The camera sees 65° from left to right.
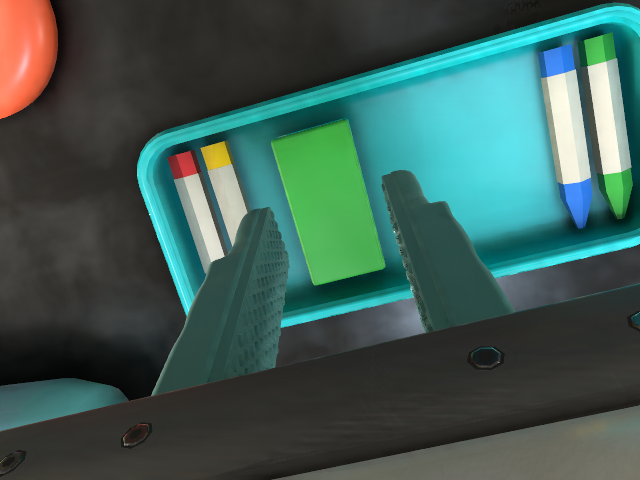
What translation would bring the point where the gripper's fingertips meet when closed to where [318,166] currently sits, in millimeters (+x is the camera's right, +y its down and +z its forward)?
(-6, -29, 66)

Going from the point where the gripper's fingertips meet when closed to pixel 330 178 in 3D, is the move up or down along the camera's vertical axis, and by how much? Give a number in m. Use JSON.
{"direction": "up", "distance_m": 0.024}

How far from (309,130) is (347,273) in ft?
0.25

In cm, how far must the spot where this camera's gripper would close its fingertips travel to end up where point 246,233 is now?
3.7

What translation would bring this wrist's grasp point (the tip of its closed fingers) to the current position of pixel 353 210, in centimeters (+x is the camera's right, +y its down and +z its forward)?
(1.2, -0.8, 7.1)

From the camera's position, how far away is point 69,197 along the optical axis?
0.945 ft

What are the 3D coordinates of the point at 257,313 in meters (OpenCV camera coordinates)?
(-0.016, 0.019, 0.130)

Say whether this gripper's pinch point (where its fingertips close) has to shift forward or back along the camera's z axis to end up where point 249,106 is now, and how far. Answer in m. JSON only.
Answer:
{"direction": "forward", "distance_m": 0.058}

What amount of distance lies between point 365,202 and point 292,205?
3.7 cm

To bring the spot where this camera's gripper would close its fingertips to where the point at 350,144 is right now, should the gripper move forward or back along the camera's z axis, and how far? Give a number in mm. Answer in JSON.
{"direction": "forward", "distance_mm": 62}

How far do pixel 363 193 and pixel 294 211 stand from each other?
0.04m

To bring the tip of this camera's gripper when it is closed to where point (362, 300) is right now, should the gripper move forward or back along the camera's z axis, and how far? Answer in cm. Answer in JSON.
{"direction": "forward", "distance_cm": 7.8}

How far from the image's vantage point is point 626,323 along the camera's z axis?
65 millimetres

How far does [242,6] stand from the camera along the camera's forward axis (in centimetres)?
25.6

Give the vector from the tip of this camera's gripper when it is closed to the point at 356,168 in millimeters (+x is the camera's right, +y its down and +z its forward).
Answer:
(13, -28, 65)

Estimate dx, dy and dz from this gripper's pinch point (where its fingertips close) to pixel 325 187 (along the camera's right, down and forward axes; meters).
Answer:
(-0.002, -0.019, 0.069)

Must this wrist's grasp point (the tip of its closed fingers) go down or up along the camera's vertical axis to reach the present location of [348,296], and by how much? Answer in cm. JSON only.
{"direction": "down", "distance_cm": 3.8}

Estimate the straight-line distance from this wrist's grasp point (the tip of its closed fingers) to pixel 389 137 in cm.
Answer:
9.8

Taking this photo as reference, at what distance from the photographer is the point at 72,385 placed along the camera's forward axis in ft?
0.93

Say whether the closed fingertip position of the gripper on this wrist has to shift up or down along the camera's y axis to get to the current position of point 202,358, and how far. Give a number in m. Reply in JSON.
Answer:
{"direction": "down", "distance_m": 0.032}
